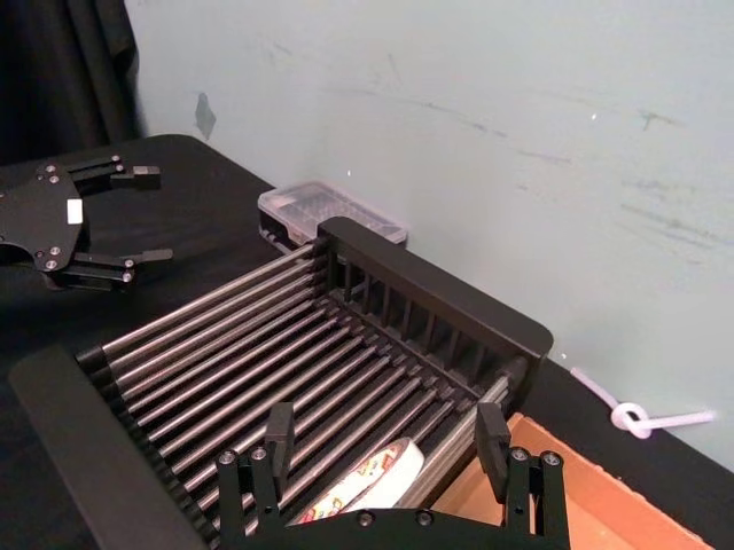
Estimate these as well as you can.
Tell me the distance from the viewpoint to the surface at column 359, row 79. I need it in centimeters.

45.8

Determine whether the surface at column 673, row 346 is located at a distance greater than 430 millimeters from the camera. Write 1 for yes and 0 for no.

0

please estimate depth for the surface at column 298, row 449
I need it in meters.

0.311

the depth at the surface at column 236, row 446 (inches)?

12.2

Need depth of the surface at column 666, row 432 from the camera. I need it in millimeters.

351

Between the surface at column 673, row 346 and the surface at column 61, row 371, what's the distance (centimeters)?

40.1

